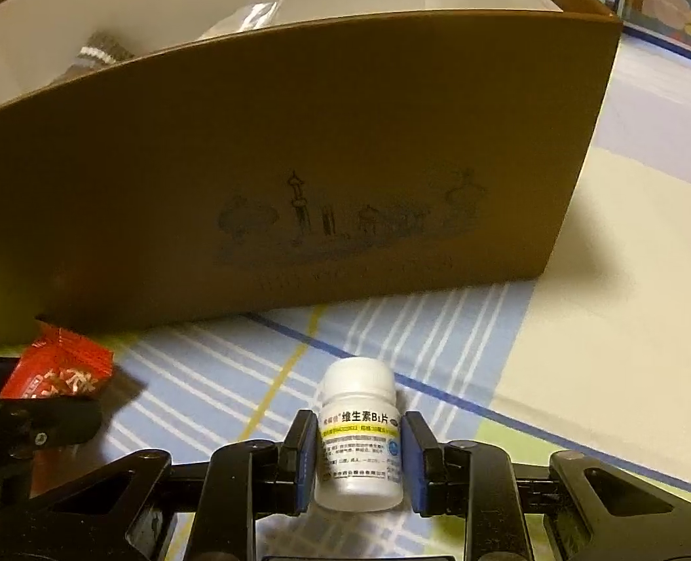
Input: Assess if the checked tablecloth @ (653, 376) is at a larger distance from the camera than the point at (124, 179).
Output: yes
Input: Need depth of the point at (352, 143) from the camera.
Output: 13.3 centimeters.
Input: Does the point at (391, 254) fall at a range of less than 11 centimeters from the camera?
Output: no
Input: The point at (102, 245) and the point at (150, 465): which of them is farther from the lens?
Output: Probably the point at (102, 245).
Input: Looking at this photo, what's the depth of the point at (106, 271)?
Output: About 16.7 centimeters from the camera.
Input: What's the distance to the point at (566, 144) from the camera position?
Output: Roughly 13.8 centimeters.
